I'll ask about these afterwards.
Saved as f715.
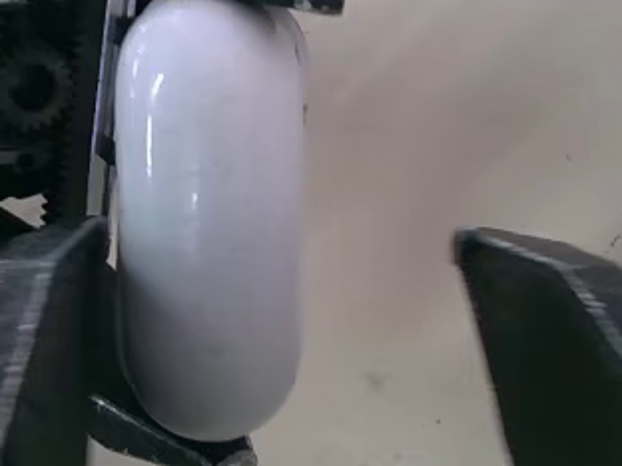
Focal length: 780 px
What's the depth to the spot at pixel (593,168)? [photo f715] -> 6.9 inches.
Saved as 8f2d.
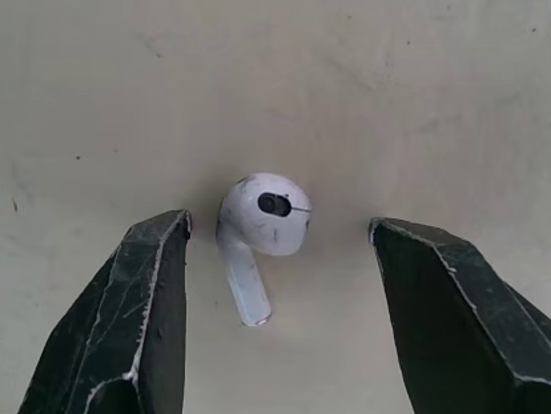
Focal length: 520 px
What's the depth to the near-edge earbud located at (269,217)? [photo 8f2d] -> 3.8 inches.
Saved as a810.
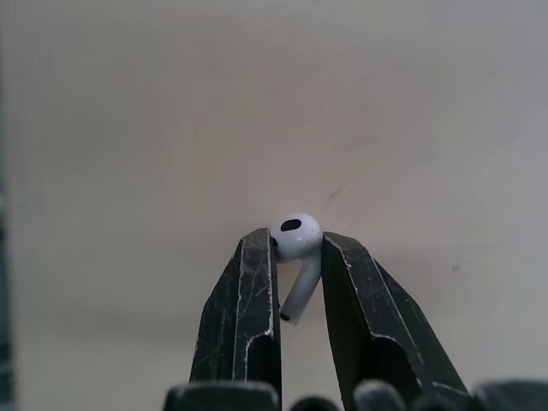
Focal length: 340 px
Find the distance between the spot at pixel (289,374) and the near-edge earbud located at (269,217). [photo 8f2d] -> 1.3 inches.
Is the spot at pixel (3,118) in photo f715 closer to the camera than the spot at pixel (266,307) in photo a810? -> No.
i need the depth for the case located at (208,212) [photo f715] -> 3.2 inches.
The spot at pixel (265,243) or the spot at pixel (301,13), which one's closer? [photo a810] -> The spot at pixel (265,243).
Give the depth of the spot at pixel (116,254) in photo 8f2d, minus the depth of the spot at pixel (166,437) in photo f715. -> -0.8 inches.
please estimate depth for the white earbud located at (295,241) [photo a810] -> 3.6 inches.
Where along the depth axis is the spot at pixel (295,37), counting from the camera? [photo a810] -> 4.3 inches.
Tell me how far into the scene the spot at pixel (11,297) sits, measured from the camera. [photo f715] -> 3.1 inches.
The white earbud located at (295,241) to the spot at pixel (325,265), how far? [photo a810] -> 0.4 inches.
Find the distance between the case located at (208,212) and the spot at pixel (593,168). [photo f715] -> 4.7 inches.
